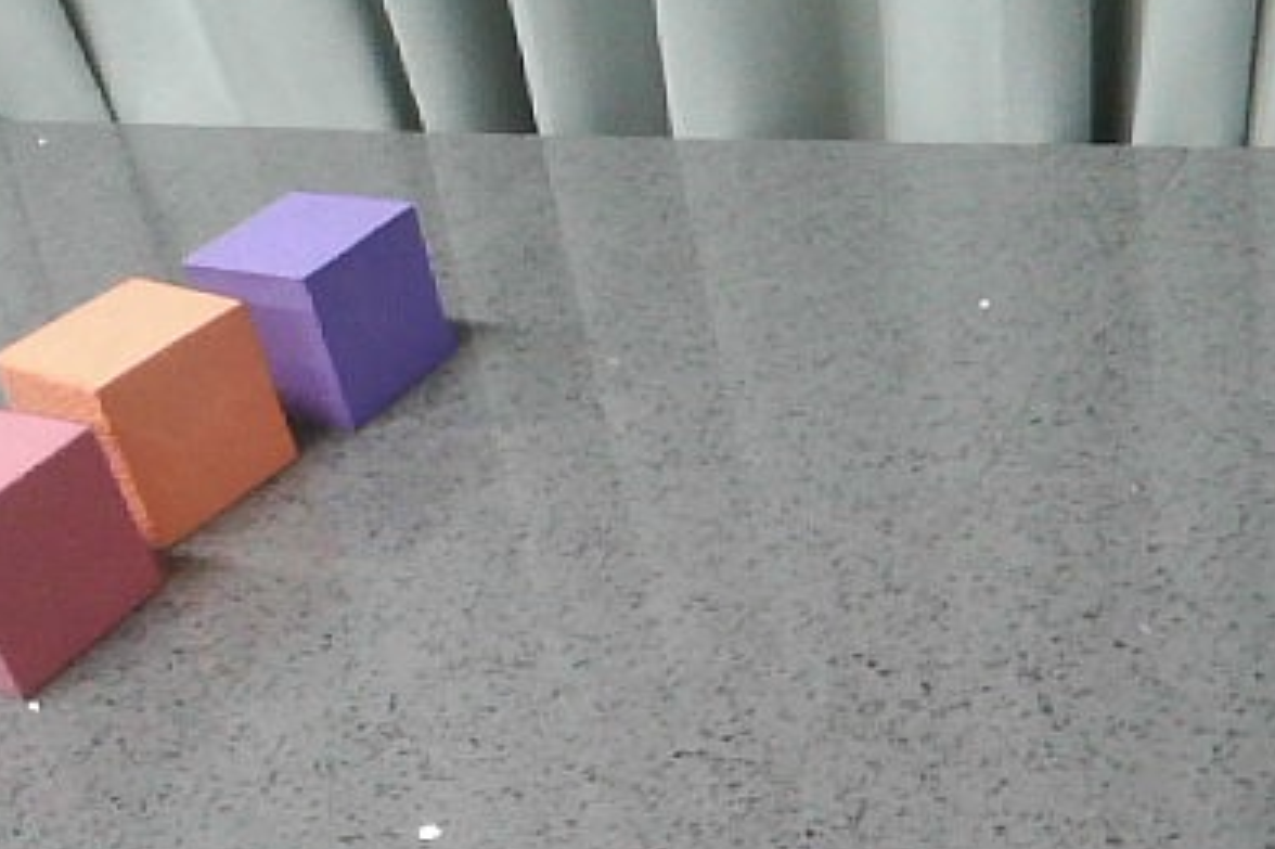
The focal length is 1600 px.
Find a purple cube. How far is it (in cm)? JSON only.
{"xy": [330, 271], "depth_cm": 54.2}
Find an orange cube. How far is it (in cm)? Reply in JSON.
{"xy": [157, 362], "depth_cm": 50.6}
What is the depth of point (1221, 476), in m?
0.46
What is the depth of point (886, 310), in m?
0.57
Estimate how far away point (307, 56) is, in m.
0.82
